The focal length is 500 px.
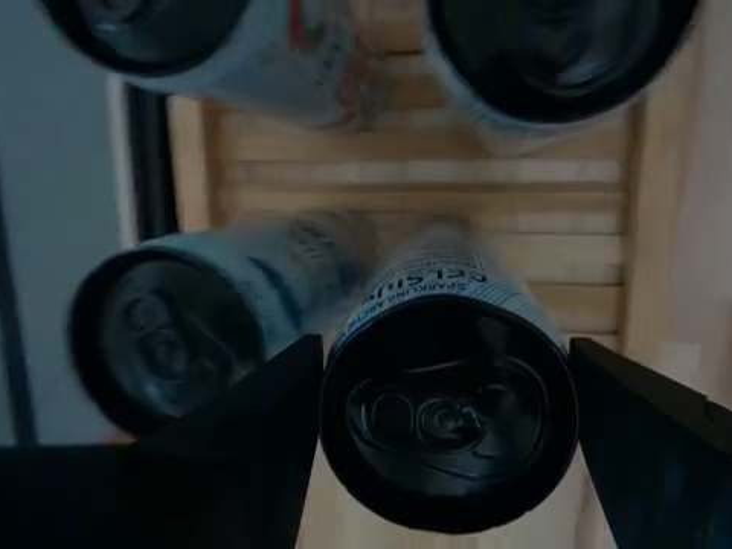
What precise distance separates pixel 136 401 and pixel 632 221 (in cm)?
22.7

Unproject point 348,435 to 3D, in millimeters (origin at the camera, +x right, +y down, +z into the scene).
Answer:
(-3, 31, 95)

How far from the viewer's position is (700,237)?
0.238 meters

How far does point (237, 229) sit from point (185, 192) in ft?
0.446

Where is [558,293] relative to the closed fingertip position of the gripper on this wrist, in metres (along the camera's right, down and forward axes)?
(0.084, -0.010, 0.150)

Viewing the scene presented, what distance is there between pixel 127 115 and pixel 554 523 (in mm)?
341

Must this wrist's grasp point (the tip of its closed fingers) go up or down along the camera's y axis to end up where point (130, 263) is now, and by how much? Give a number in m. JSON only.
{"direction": "up", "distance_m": 0.023}

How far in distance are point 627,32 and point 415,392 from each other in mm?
84

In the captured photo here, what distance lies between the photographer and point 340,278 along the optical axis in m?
0.193

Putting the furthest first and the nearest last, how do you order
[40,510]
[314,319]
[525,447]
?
[314,319] > [525,447] > [40,510]

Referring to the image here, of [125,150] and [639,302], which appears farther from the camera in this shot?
[125,150]

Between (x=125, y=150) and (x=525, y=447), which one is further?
(x=125, y=150)

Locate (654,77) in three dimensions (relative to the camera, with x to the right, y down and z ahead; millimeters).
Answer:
(59, -40, 96)

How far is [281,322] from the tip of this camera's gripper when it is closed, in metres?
0.052

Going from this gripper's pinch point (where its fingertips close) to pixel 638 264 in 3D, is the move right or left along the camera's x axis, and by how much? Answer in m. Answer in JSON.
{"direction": "right", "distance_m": 0.115}

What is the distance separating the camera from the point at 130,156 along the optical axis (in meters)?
0.288

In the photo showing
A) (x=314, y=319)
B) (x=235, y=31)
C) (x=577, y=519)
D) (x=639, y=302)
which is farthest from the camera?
(x=577, y=519)

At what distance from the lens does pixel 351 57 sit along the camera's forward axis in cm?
18.6

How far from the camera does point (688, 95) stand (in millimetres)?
228

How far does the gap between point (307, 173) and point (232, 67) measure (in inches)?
6.00

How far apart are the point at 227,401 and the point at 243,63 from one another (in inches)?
3.51

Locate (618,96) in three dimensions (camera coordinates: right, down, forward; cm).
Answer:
(5.2, -3.7, 9.8)

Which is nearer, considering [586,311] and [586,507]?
[586,311]

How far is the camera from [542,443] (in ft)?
0.300

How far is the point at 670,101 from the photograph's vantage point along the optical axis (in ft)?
0.711

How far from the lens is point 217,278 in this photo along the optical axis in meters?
0.128

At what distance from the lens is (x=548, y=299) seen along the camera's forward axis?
0.259m
